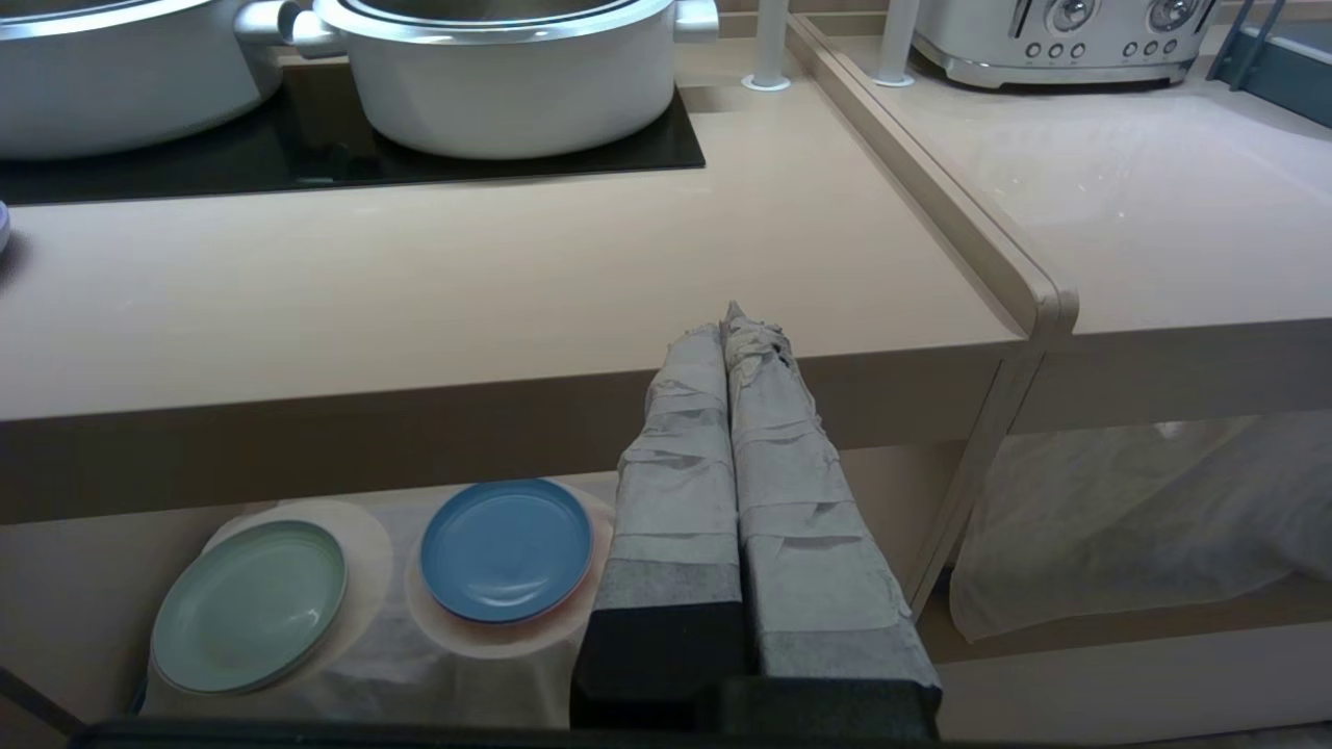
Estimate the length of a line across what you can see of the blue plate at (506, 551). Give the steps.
Real size ≈ 18.8 cm
Opposite edges: (421, 556), (591, 547)
Apparent size = √((591 - 421)² + (556 - 547)²) = 170 px
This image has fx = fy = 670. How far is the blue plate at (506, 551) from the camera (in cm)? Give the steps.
Distance from the camera = focal length × real size / apparent size = 670 × 18.8 / 170 = 74.1 cm
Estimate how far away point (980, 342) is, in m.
0.408
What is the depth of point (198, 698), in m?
0.654
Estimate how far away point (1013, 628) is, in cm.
77.6
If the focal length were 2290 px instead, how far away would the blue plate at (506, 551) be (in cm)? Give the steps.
Distance from the camera = focal length × real size / apparent size = 2290 × 18.8 / 170 = 253.2 cm
